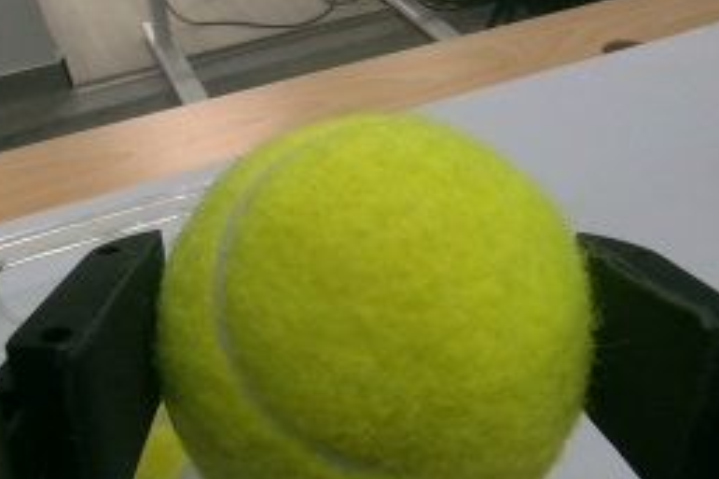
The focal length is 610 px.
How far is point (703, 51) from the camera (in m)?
0.454
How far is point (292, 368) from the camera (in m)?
0.084
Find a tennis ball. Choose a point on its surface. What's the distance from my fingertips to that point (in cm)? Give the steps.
Where the fingertips would meet: at (353, 301), depth ≈ 10.8 cm
Tennis ball: at (373, 303), depth ≈ 8.2 cm
Ahead = object depth - fingertip depth = 8.2 - 10.8 = -2.6 cm
Right of the fingertips ≈ 0.2 cm
Down from the fingertips ≈ 0.1 cm
Distance = sqrt(ahead^2 + right^2 + down^2) = sqrt((-2.6)^2 + 0.2^2 + 0.1^2) = 2.6 cm
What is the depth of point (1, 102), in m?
1.580
